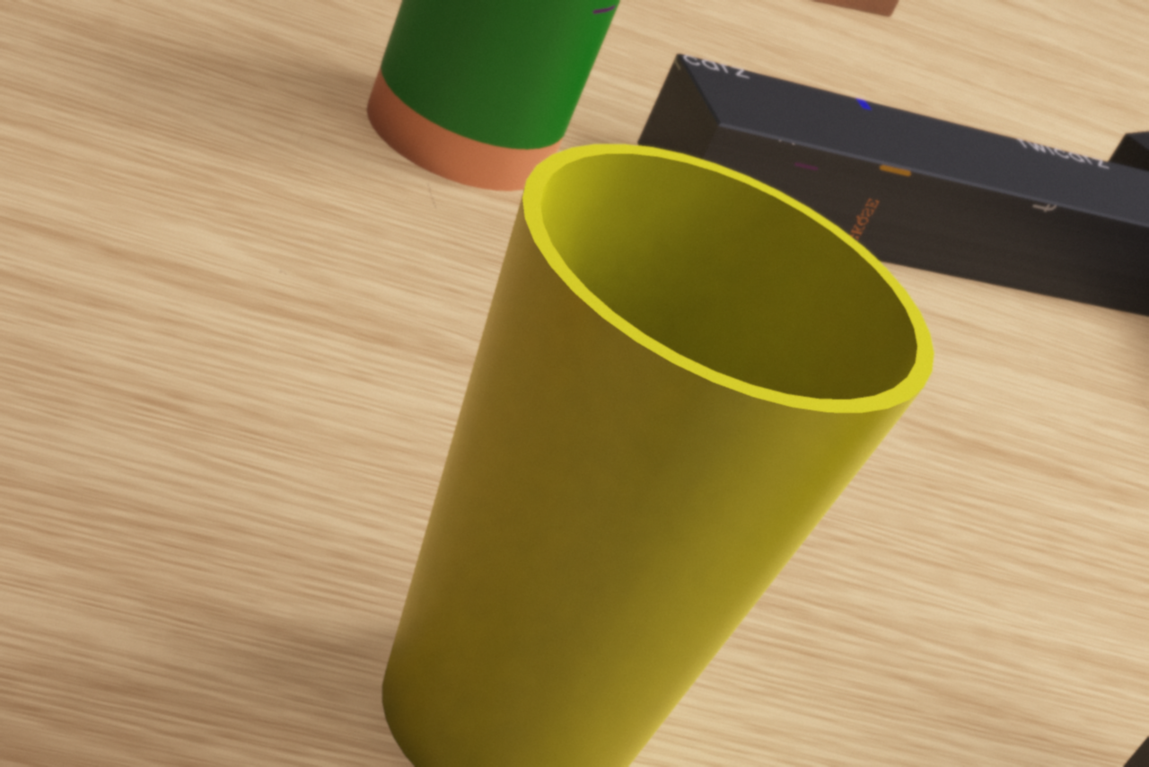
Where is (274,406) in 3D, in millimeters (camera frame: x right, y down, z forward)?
(-69, 5, 376)

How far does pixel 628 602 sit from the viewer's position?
266 millimetres

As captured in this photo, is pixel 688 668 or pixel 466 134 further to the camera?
pixel 466 134

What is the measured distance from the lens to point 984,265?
0.57m

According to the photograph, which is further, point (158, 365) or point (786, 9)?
point (786, 9)

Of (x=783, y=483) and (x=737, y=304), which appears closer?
(x=783, y=483)

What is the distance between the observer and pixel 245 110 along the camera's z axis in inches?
18.88

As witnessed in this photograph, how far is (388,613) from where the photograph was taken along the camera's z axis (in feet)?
1.10

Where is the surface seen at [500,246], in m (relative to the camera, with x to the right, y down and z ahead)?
(-0.021, -0.039, 0.472)

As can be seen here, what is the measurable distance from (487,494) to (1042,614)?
0.21 meters

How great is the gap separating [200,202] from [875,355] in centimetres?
21.6

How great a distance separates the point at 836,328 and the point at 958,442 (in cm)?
20.0

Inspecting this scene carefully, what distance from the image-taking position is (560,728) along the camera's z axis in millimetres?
288

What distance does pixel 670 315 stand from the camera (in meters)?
0.31

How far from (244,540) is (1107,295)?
0.37m

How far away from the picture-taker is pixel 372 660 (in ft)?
1.07

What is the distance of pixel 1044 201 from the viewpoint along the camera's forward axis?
55.7cm

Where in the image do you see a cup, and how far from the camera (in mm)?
(637, 453), 247 mm
